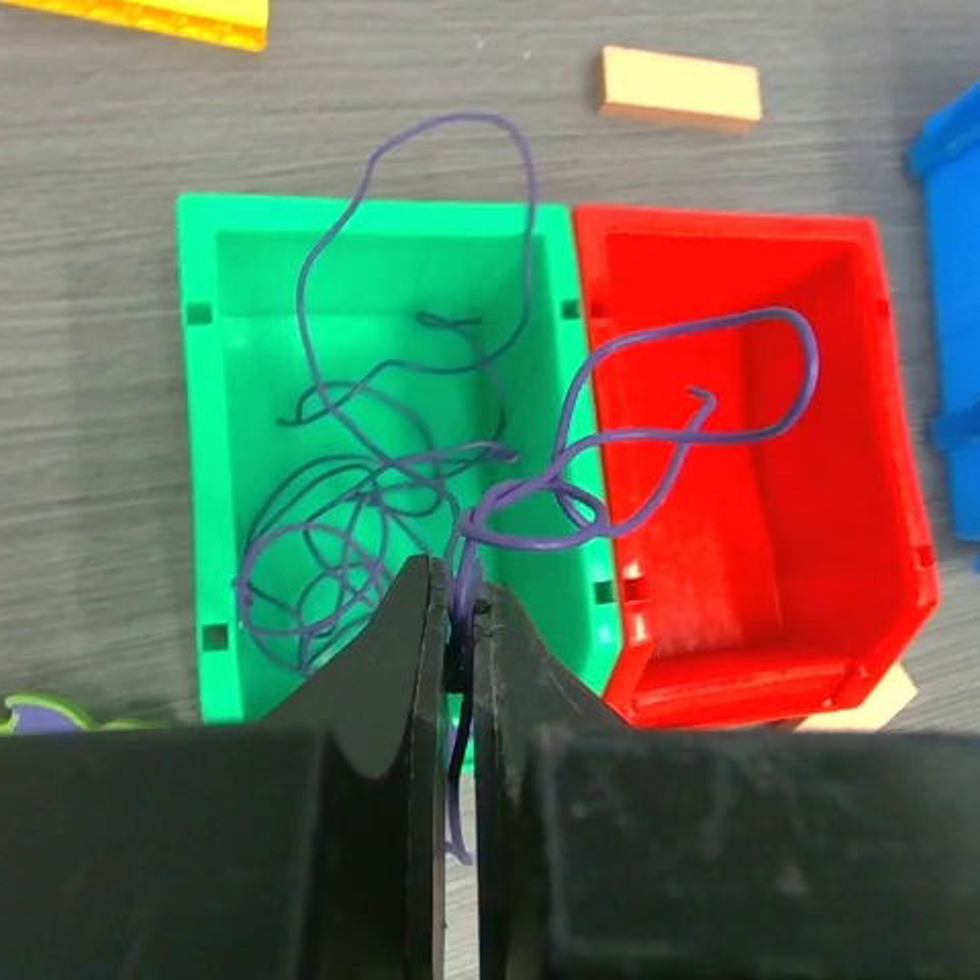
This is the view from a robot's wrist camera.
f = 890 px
Relative to the photo, should the small wood block near (670, 90) be pushed down or up so it arrives at the red box near (778, 580)?
(A) down (B) up
Answer: (A) down
With fingers that open to 1cm, is the small wood block near (670, 90) too wide for the gripper to close around it?
(A) No (B) Yes
Answer: (B) Yes
Does the red box near (778, 580) need moving right or left to be centred horizontally in the frame?
(A) right (B) left
Answer: (B) left
